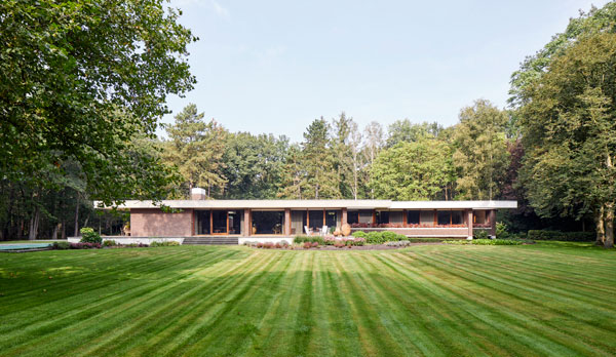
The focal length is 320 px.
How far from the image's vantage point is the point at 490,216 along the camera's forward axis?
28391 millimetres

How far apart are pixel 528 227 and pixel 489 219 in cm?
974

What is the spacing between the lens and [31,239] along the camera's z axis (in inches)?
1266

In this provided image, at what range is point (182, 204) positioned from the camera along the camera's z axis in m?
24.7

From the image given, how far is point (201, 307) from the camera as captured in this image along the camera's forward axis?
6820mm

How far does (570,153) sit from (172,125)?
40984 millimetres

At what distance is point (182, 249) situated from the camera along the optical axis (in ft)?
60.8

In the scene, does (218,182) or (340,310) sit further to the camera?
(218,182)

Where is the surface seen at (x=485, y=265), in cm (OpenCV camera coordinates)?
(701, 344, 1283)

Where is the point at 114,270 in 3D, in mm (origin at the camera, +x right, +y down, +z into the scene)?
(-6740, 3200, 11281)

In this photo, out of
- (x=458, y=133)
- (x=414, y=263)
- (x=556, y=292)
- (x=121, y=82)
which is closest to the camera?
(x=556, y=292)

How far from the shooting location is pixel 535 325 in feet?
19.1

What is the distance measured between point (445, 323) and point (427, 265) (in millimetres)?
7232

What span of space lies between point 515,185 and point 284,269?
2497 cm

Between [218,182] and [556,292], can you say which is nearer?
[556,292]

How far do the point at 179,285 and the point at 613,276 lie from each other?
44.6ft

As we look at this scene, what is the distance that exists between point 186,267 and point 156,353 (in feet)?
27.0

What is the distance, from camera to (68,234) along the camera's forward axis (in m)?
38.4

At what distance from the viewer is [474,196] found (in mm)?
38344

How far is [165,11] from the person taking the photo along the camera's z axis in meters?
11.1

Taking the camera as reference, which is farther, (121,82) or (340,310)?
(121,82)

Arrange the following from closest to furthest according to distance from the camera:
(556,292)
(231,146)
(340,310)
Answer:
(340,310) → (556,292) → (231,146)

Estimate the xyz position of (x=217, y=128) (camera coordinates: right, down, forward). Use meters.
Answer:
(-13.47, -7.38, 48.03)
